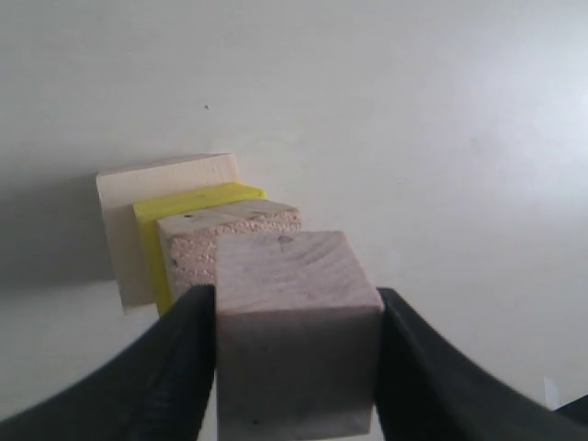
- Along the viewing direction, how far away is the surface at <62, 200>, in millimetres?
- 311 millimetres
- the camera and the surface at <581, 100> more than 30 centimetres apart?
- Yes
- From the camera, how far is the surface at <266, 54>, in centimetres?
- 35.4 centimetres
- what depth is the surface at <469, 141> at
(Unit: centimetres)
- 43.2 centimetres
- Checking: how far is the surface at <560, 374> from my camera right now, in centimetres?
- 50.7 centimetres
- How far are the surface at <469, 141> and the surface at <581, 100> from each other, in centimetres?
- 15.1 centimetres
